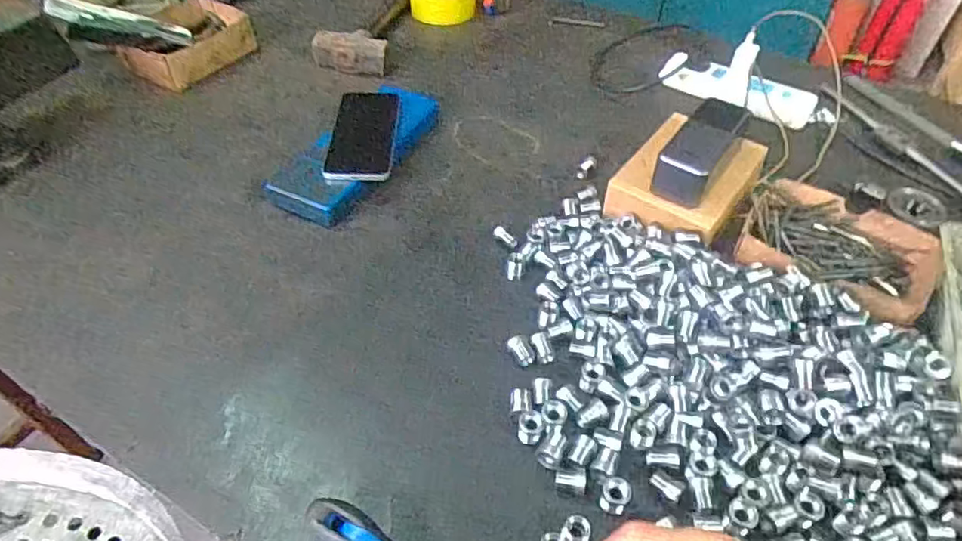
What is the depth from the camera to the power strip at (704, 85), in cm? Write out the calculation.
Opposite edges: (671, 75), (812, 120)
Actual size across the view ≈ 20.4 cm
Size in the image = √((812 − 671)² + (120 − 75)²) = 148 px
Focal length ≈ 600 px
Distance from the camera = focal length × actual size / size in the image = 600 × 20.4 / 148 = 82.7 cm
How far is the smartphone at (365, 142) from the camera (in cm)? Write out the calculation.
Opposite edges: (362, 92), (362, 182)
Actual size across the view ≈ 11.0 cm
Size in the image = 182 − 92 = 90 px
Distance from the camera = focal length × actual size / size in the image = 600 × 11.0 / 90 = 73.3 cm
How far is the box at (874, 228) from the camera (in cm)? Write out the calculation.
Opposite edges: (740, 234), (924, 311)
Actual size across the view ≈ 20.3 cm
Size in the image = √((924 − 740)² + (311 − 234)²) = 199 px
Distance from the camera = focal length × actual size / size in the image = 600 × 20.3 / 199 = 61.2 cm
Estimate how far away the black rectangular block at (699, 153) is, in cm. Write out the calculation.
Opposite edges: (726, 102), (665, 199)
Actual size across the view ≈ 12.1 cm
Size in the image = √((726 − 665)² + (199 − 102)²) = 115 px
Distance from the camera = focal length × actual size / size in the image = 600 × 12.1 / 115 = 63.1 cm
